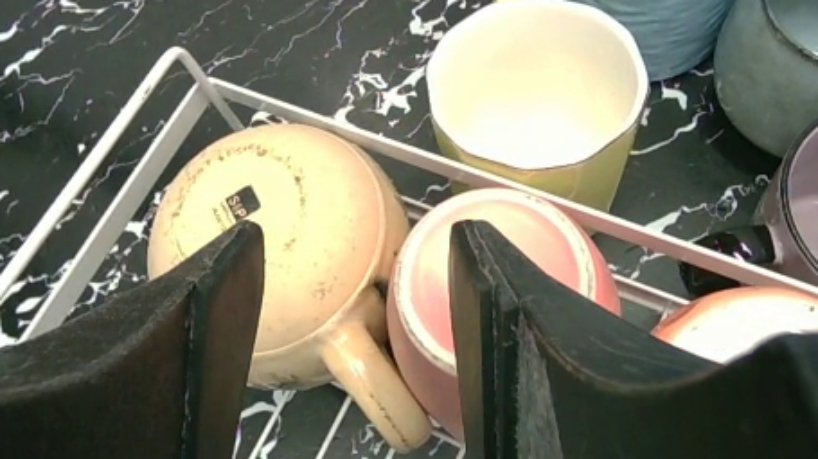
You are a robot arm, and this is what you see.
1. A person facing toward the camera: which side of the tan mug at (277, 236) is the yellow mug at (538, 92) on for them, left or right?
Left.
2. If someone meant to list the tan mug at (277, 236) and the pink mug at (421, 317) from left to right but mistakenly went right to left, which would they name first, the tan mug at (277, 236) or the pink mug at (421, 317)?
The pink mug.
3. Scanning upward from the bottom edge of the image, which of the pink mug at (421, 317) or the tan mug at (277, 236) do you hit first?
The pink mug.
